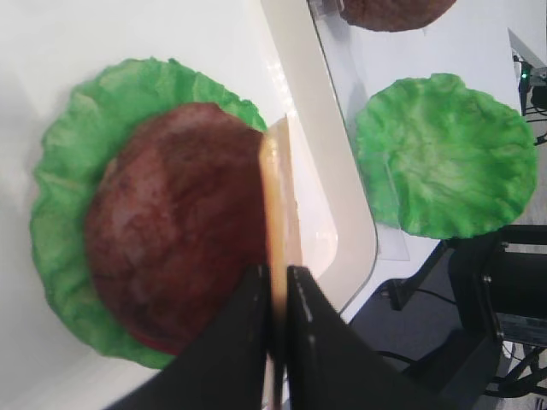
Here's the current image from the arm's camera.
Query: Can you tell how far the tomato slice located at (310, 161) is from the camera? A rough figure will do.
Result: I can't find the tomato slice in this picture.
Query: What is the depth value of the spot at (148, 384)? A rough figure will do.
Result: ~65 millimeters.
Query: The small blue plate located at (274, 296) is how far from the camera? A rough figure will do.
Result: I don't see a small blue plate.
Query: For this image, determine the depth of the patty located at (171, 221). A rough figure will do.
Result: ~143 millimeters.
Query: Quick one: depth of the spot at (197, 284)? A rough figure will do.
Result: ~150 millimeters.
